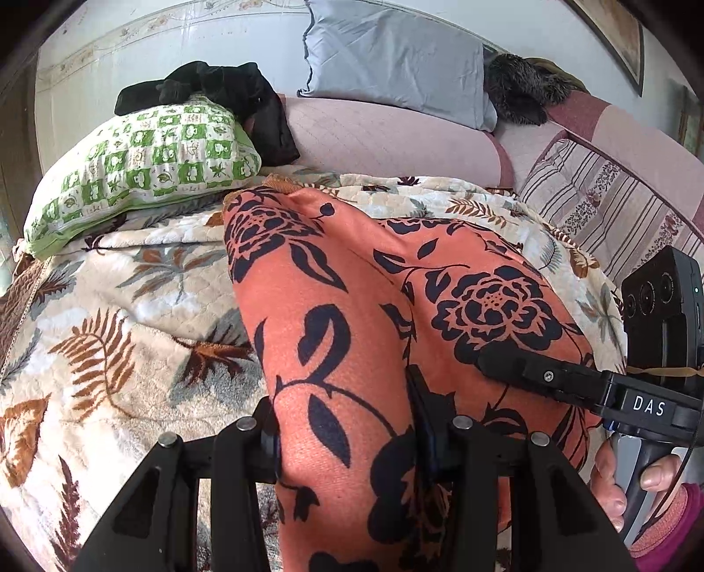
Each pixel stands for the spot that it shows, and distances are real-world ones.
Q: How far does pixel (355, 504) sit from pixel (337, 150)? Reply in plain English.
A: Just about 62.3 centimetres.
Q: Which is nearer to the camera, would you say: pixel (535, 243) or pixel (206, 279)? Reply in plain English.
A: Pixel (206, 279) is closer to the camera.
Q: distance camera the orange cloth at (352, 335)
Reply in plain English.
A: Around 9.3 centimetres.
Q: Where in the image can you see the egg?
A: I can't see the egg here.
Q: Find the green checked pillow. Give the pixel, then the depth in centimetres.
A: (145, 163), 29.9 centimetres
